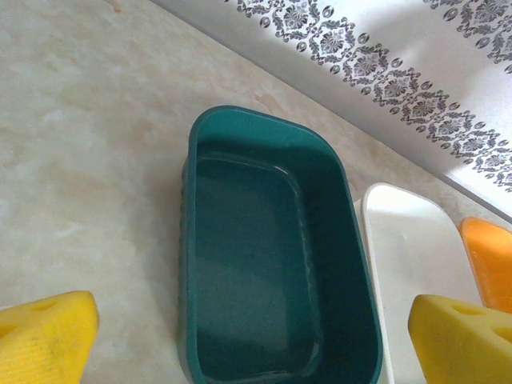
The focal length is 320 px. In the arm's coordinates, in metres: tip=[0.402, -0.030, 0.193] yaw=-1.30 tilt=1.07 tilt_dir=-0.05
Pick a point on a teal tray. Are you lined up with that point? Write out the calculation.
Teal tray: at (264, 264)
Where the gripper would land if lowered straight down: (130, 348)
Offset right in the image: about 0.110 m
Offset up in the image: about 0.079 m
Image right, in the arm's axes = (cos(yaw), sin(yaw)) = (cos(-1.30), sin(-1.30)) = (0.267, -0.964)
Image up, in the arm's axes = (-sin(yaw), cos(yaw)) = (0.964, 0.267)
Move = offset right * image right + offset up * image up = 0.110 * (0.267, -0.964) + 0.079 * (0.964, 0.267) = (0.106, -0.085) m
New position = tip + move = (0.402, -0.030) + (0.106, -0.085) = (0.508, -0.115) m
Length of the move = sqrt(0.106^2 + (-0.085)^2) = 0.136 m
Lined up (within 0.02 m)? 0.136 >= 0.02, so no
